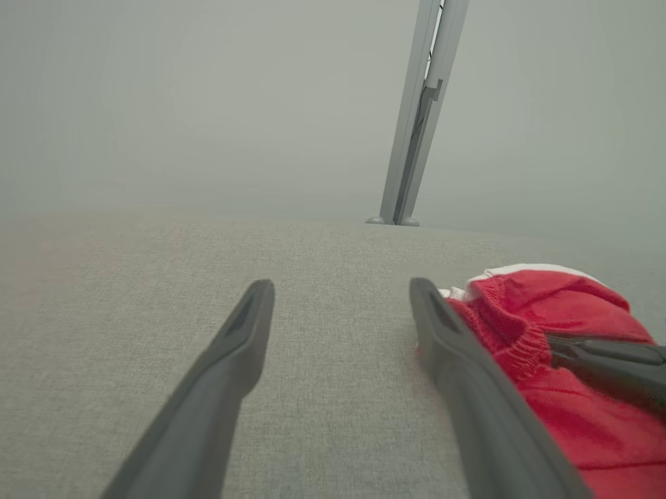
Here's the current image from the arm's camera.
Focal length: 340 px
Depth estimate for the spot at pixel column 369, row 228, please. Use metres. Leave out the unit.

0.406

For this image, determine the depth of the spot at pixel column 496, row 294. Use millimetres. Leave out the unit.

219

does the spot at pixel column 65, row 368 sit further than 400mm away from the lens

Nope

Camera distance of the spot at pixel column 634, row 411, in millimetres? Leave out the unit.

164

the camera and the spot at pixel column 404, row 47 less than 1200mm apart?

Yep

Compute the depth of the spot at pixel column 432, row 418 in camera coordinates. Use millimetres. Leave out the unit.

188

